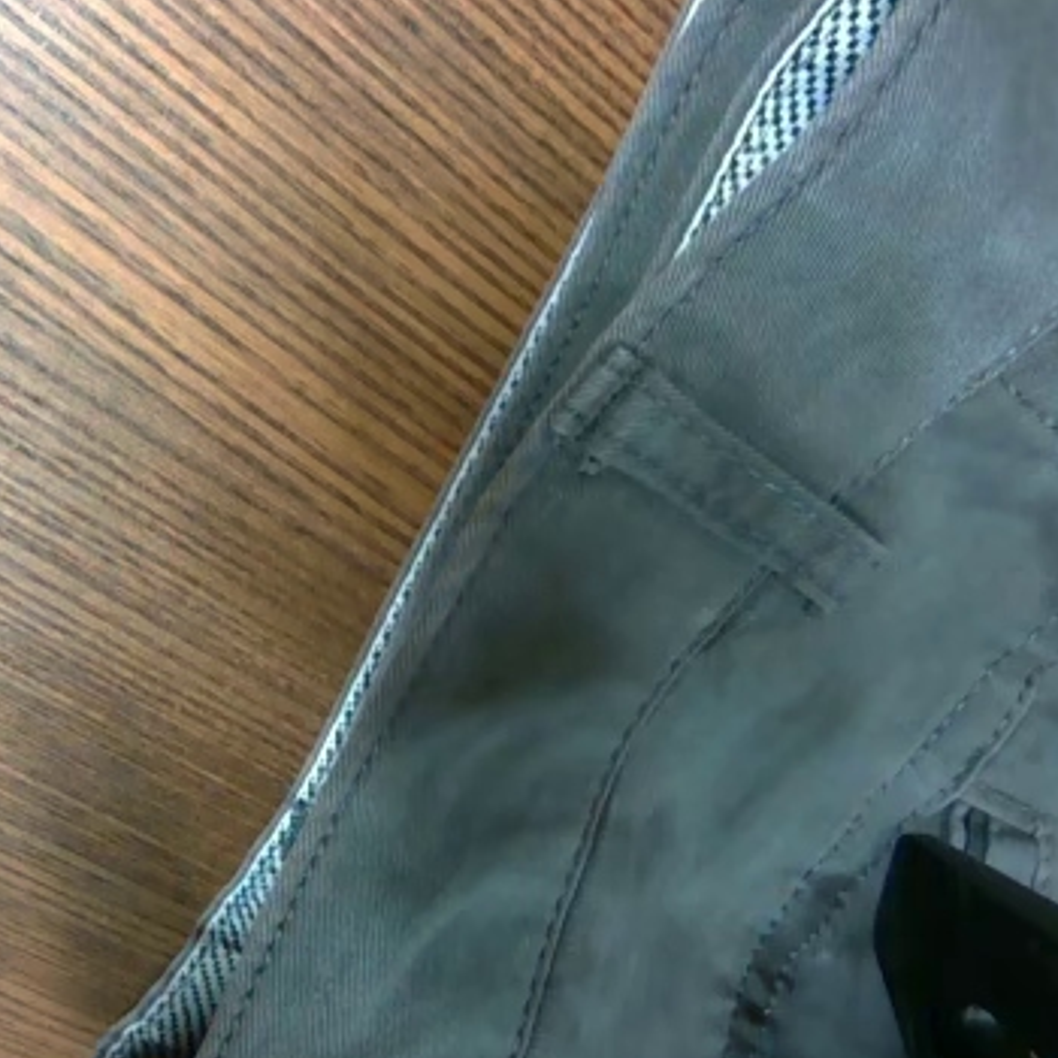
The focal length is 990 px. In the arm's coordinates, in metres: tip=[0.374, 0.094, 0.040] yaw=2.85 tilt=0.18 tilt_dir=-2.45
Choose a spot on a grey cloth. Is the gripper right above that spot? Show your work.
Grey cloth: at (899, 554)
Spot straight below the gripper: (372, 664)
Error right in the image ≈ 0.080 m
Error up in the image ≈ 0.015 m
Image right, in the arm's axes = (cos(yaw), sin(yaw)) = (cos(2.85), sin(2.85)) = (-0.958, 0.287)
Image up, in the arm's axes = (-sin(yaw), cos(yaw)) = (-0.287, -0.958)
Move = error right · image right + error up · image up = 0.080 · (-0.958, 0.287) + 0.015 · (-0.287, -0.958) = (-0.081, 0.009) m
New position = tip + move = (0.374, 0.094) + (-0.081, 0.009) = (0.293, 0.103) m
Distance to move = √((-0.081)² + 0.009²) = 0.081 m
Lined up (within 0.02 m)? 0.081 ≥ 0.02, so no
